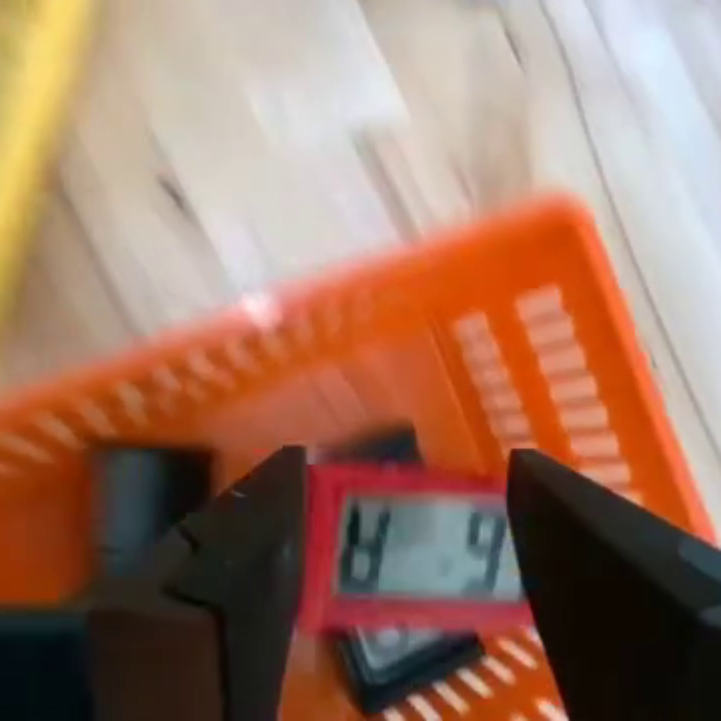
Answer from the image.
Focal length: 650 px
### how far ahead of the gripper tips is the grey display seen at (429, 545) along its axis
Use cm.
about 2.7 centimetres

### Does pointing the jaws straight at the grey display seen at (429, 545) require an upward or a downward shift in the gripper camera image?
down

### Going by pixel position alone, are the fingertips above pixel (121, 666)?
yes

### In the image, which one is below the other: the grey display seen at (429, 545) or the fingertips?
the grey display seen at (429, 545)

